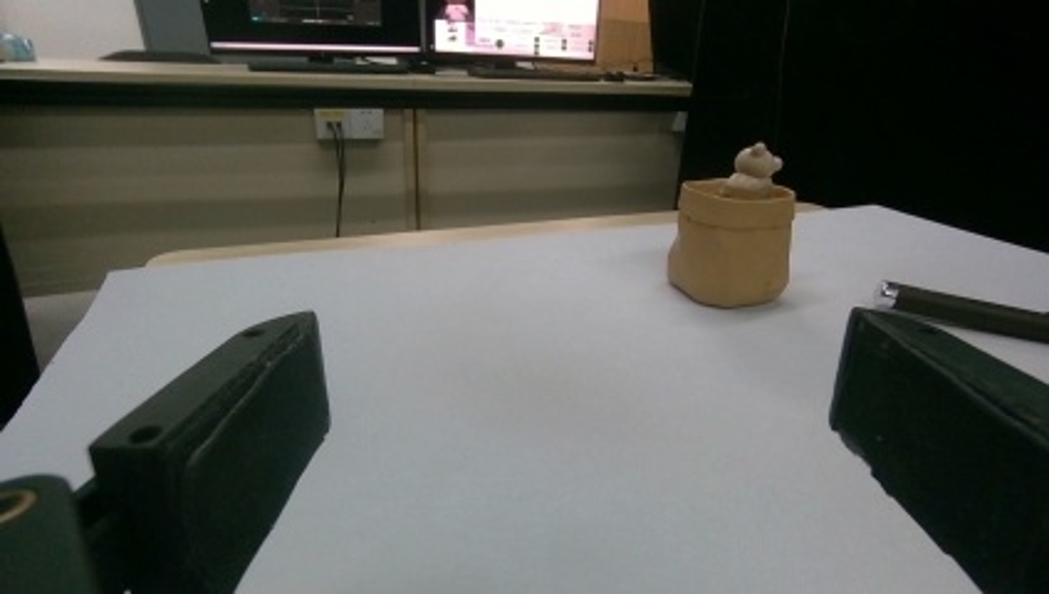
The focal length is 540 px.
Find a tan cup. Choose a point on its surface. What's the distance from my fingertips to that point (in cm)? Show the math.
Where the fingertips would meet: pixel (570, 333), depth ~ 11.4 cm
Tan cup: pixel (731, 251), depth ~ 35.6 cm
Forward = object depth - fingertip depth = 35.6 - 11.4 = 24.2 cm
Right of the fingertips ~ 12.7 cm
Down from the fingertips ~ -3.8 cm
Straight-line distance = sqrt(forward**2 + right**2 + down**2) = sqrt(24.2**2 + 12.7**2 + (-3.8)**2) = 27.6 cm
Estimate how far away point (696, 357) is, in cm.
31.5
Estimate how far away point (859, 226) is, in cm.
57.6
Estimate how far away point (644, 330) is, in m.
0.341
